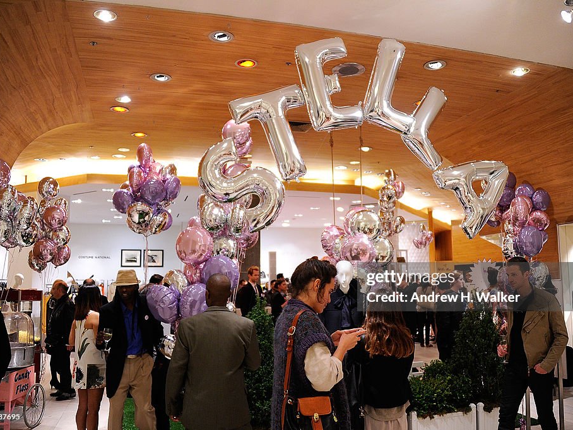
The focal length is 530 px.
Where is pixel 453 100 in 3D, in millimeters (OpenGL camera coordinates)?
(1995, 1364, -6308)

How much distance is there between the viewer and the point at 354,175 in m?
11.6

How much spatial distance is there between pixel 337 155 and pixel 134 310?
603cm

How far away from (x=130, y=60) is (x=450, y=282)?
5425 millimetres

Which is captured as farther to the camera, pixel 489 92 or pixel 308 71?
pixel 489 92

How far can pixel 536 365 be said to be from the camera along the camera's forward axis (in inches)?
144

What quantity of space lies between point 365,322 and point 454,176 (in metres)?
1.16

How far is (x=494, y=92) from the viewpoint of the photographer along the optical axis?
19.6ft

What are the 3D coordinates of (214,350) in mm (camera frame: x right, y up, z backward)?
(-375, -701, -2760)

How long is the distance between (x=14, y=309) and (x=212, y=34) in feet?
15.4

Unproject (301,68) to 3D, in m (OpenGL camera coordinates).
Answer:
(0.10, 0.95, -3.44)

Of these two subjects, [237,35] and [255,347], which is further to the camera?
[237,35]

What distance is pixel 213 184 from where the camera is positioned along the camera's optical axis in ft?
11.6

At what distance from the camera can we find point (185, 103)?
252 inches

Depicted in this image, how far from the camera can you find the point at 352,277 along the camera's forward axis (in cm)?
483

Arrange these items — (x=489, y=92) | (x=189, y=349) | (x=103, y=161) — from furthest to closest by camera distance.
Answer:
1. (x=103, y=161)
2. (x=489, y=92)
3. (x=189, y=349)

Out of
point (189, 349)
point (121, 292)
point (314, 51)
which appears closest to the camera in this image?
point (189, 349)

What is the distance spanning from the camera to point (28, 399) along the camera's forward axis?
5327 mm

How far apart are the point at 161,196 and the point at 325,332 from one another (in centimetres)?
400

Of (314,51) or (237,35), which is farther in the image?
(237,35)

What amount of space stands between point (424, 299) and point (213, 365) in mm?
8361

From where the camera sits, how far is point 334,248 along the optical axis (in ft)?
24.9

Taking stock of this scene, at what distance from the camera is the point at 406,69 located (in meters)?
5.38
